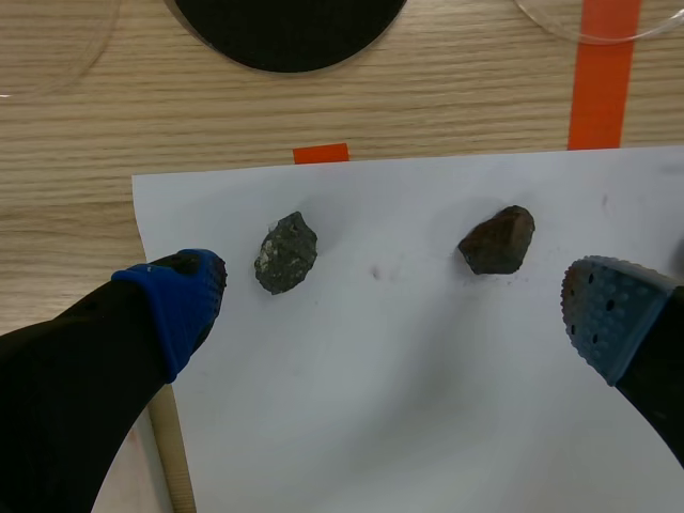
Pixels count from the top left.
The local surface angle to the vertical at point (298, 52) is 86°.
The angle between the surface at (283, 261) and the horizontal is 11°.
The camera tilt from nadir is 17°.
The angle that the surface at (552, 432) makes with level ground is 0°.
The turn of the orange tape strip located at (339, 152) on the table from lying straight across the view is 5°.
